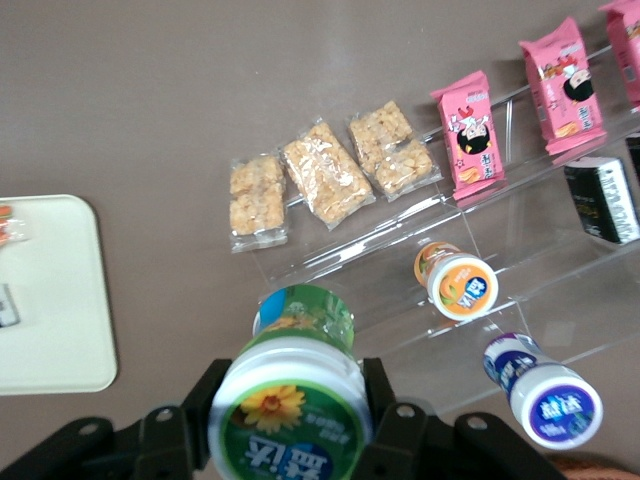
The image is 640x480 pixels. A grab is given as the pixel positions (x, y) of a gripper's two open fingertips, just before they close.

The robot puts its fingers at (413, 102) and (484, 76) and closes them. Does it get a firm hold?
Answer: No

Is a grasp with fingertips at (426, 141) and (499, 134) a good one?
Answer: Yes

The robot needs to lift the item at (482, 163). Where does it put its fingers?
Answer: [[429, 152], [498, 132]]

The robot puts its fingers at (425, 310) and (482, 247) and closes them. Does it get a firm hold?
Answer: Yes

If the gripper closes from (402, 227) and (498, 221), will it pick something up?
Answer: No

